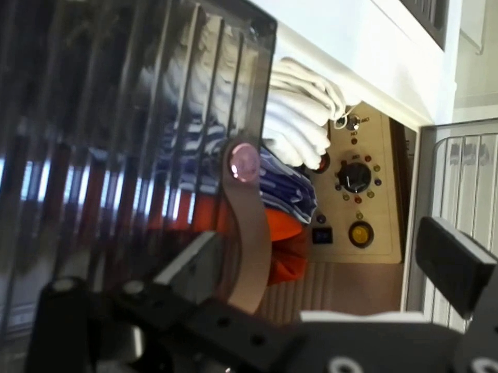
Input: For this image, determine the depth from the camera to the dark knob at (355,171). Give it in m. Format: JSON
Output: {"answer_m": 0.344}
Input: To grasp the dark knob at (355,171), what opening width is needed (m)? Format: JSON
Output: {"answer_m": 0.029}
